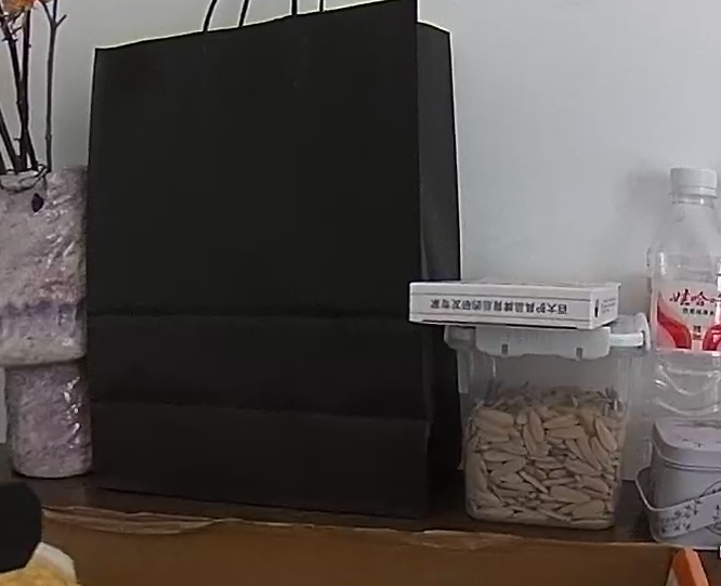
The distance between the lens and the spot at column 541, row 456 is 46.6 cm.
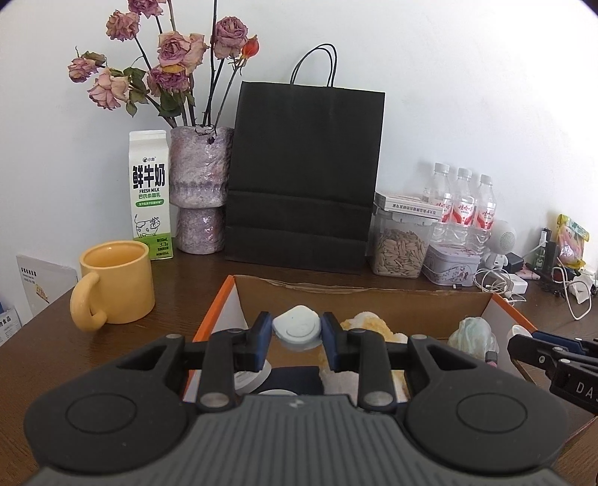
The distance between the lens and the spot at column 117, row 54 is 46.9 cm.
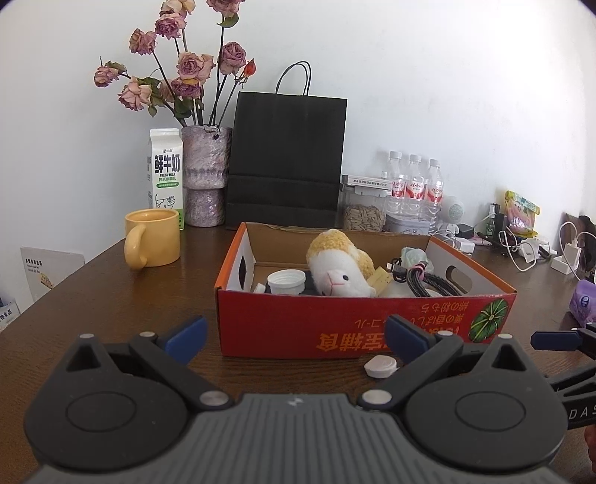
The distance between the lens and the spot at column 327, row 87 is 64.6 cm.
